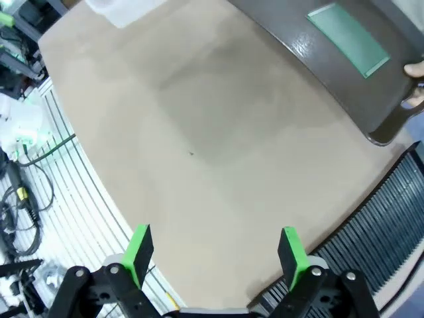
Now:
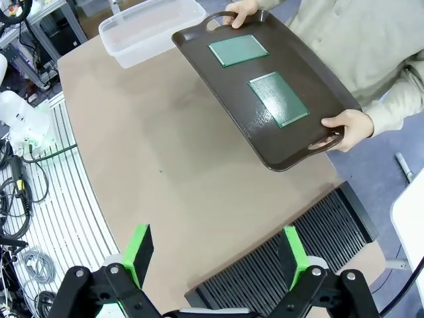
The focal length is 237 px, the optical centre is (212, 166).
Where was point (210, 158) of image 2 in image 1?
[255, 125]
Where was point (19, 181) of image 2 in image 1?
[20, 190]
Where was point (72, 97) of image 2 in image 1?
[61, 79]
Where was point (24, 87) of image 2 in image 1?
[18, 83]
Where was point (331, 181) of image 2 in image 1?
[401, 141]
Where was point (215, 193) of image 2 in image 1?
[269, 172]
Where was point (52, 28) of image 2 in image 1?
[34, 15]
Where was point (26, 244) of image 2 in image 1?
[42, 259]
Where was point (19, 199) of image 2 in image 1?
[24, 210]
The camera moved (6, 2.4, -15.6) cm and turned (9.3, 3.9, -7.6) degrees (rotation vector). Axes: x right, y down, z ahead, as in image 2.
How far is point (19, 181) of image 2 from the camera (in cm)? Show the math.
In image 1: (20, 190)
Lens distortion: too large to triangulate
Estimated depth ≈ 67.6 cm
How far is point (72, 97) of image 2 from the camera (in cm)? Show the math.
In image 1: (61, 79)
Lens distortion: too large to triangulate
Estimated depth ≈ 66.0 cm
